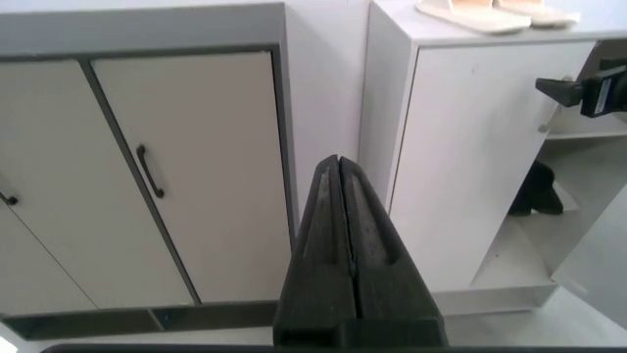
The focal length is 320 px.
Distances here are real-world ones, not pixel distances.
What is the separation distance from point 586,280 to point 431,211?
1.544 ft

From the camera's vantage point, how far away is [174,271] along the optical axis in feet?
2.311

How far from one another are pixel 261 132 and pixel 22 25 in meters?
0.451

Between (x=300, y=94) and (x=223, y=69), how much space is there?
1.100 feet

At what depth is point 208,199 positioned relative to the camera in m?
0.576

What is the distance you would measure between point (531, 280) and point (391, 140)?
24.39 inches

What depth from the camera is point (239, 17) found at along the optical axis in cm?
53.3

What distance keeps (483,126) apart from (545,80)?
105mm

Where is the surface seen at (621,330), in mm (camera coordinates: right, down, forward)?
(848, 410, 869)

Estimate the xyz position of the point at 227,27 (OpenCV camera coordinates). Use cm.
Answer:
(-13.2, -23.6, 48.3)

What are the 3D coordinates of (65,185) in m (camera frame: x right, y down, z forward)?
(-0.426, 0.007, 0.536)

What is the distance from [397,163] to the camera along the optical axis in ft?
1.795

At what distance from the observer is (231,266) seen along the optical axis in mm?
705

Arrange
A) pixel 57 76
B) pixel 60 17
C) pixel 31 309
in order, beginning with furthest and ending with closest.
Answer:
1. pixel 31 309
2. pixel 60 17
3. pixel 57 76

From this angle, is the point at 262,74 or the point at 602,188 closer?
the point at 262,74

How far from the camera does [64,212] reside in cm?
57.3

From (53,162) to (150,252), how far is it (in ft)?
0.815

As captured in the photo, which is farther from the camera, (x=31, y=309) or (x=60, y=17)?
(x=31, y=309)

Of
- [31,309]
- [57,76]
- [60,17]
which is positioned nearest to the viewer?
[57,76]

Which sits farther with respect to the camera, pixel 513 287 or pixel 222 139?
pixel 513 287

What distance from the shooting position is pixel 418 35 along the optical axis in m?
0.428

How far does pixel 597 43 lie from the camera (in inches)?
17.50

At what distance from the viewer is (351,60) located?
2.313ft
